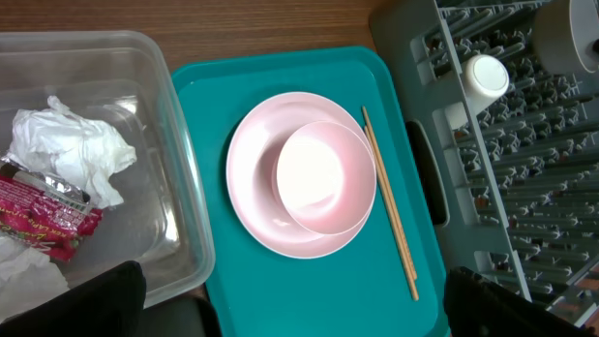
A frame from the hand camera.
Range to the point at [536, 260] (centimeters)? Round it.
48 centimeters
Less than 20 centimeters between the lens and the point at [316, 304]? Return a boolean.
False
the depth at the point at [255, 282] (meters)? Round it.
0.33 meters
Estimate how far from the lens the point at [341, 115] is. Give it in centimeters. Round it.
38 centimeters
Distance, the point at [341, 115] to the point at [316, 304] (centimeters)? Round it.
22 centimeters
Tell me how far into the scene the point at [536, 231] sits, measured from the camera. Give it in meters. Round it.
0.46 meters
